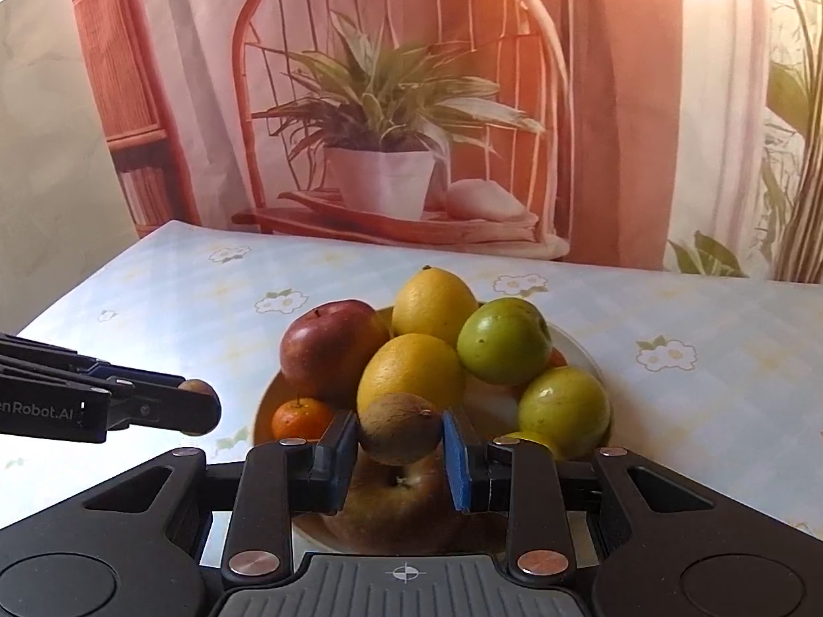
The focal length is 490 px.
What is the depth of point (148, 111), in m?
0.629
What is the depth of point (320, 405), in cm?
26.2
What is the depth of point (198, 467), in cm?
8.4
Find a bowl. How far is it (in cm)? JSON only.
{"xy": [489, 407], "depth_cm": 27.9}
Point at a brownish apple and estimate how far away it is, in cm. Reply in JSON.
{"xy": [398, 510], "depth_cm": 17.5}
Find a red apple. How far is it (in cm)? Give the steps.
Position in the image: (329, 344)
Edge pixels: (303, 396), (356, 300)
Span in the image = sqrt((356 - 303)^2 + (396 - 300)^2) = 110 px
Physical span: about 6.3 cm
Distance from the camera = focal length * physical span / span in the image = 490 * 6.3 / 110 = 28.1 cm
